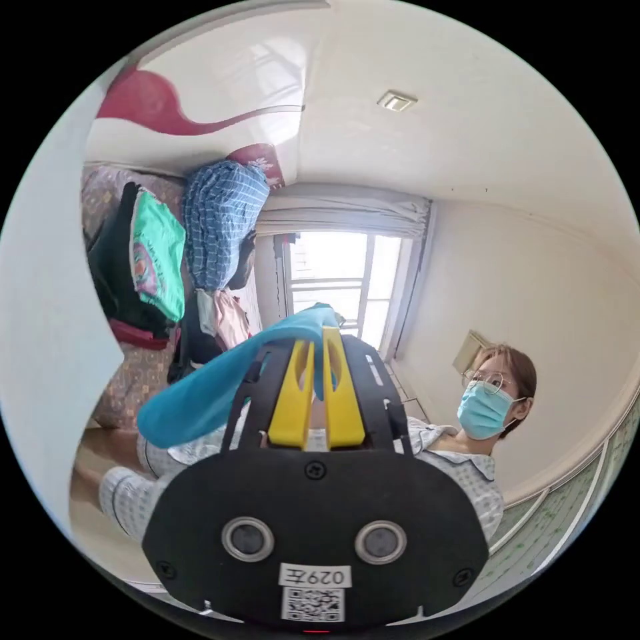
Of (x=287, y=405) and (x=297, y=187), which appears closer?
(x=287, y=405)

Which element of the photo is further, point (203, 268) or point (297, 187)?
point (297, 187)

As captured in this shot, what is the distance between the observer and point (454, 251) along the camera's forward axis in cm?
206.0

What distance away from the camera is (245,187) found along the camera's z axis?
0.701 metres

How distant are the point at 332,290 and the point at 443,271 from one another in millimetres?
1847

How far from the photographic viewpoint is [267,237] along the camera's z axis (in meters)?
2.422

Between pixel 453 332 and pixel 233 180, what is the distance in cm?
284.8

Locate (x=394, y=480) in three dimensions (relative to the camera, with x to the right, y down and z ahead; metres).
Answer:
(0.021, 0.046, 0.042)

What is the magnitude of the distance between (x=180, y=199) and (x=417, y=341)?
11.753ft

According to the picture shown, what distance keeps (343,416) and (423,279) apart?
3303 mm

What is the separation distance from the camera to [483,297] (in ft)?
5.585

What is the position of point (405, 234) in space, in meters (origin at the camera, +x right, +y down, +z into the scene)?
(1.178, -1.322, 2.369)

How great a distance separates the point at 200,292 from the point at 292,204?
172.9 centimetres

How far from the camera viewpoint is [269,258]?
260.7 cm

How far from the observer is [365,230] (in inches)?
89.58

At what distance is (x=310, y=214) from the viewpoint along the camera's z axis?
2.058 m

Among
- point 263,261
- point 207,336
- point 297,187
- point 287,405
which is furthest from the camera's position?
point 263,261

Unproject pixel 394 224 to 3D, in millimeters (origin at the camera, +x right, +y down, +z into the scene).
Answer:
(975, -1409, 2270)

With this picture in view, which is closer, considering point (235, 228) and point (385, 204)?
point (235, 228)

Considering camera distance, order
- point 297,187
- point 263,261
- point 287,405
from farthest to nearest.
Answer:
1. point 263,261
2. point 297,187
3. point 287,405

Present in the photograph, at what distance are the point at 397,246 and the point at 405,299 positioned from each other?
92.4 centimetres

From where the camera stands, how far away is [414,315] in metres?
3.203

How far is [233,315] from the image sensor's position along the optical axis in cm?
87.8
